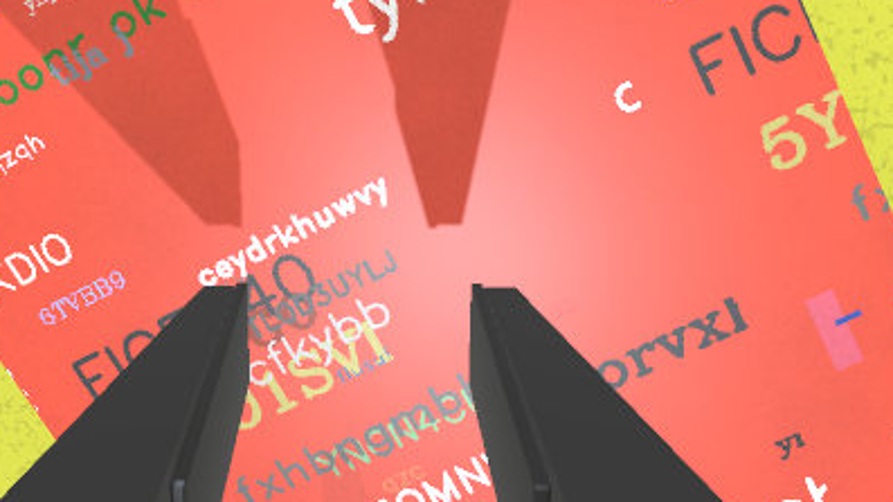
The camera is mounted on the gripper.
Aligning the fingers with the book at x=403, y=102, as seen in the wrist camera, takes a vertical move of 24mm up.
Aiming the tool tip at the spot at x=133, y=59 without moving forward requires 33mm to the left and 30mm up.
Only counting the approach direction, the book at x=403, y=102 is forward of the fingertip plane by 26mm.
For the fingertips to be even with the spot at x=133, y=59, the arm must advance 26mm.
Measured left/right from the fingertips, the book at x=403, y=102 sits 6mm to the right.
